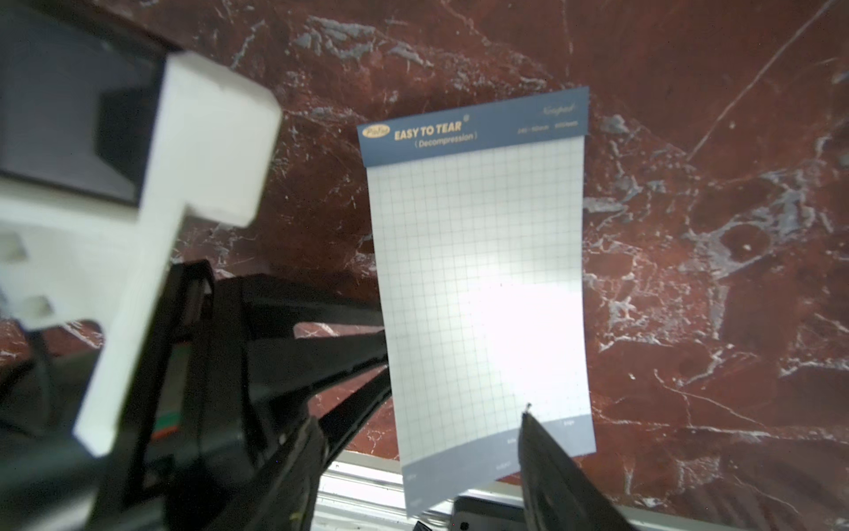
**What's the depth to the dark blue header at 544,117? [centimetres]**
12.5 cm

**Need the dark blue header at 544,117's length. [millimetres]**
97 mm

